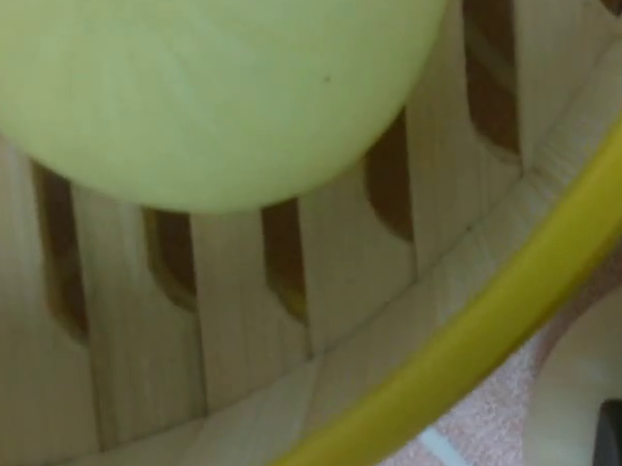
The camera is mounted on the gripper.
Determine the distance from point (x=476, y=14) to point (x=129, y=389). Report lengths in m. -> 0.066 m
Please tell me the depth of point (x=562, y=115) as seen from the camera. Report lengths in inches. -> 4.5 in
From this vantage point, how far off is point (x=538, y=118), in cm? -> 11.4 cm
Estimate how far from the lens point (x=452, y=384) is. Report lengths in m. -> 0.081 m
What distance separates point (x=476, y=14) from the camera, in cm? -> 12.3 cm
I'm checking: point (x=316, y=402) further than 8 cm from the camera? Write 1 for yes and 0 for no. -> 1
